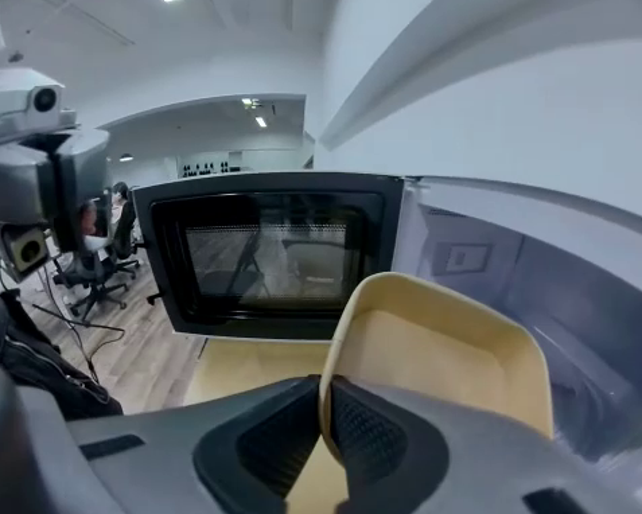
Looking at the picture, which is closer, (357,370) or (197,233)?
(357,370)

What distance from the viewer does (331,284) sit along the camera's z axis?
0.928 feet

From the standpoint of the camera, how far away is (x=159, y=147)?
4.021 meters

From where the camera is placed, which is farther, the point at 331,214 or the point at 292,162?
the point at 292,162

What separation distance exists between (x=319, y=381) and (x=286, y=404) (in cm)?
2.9

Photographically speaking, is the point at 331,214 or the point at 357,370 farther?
the point at 331,214

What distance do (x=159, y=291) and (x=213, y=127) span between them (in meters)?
5.378

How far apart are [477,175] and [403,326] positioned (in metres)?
0.131

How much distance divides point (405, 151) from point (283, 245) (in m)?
0.832

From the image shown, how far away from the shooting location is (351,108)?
1.281 meters

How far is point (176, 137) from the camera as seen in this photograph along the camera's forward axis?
4.028m

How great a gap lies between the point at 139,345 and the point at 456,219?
1.798 metres

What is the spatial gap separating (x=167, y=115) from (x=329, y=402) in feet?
20.464

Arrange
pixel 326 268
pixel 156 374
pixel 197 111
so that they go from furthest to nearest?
pixel 197 111 → pixel 156 374 → pixel 326 268

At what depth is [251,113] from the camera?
159.10 inches

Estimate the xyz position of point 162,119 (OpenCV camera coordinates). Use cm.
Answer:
(-376.9, -339.5, 371.5)

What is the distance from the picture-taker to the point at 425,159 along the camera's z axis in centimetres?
67.4

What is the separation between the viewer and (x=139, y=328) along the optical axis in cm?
120.5

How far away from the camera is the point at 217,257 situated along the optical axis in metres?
0.265

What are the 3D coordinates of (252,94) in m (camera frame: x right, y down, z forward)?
(-0.950, -2.279, 2.404)

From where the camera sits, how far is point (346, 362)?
0.122 m

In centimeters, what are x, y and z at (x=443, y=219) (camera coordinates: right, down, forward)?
(15.2, -4.9, 23.1)

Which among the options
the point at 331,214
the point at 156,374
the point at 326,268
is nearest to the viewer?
the point at 331,214
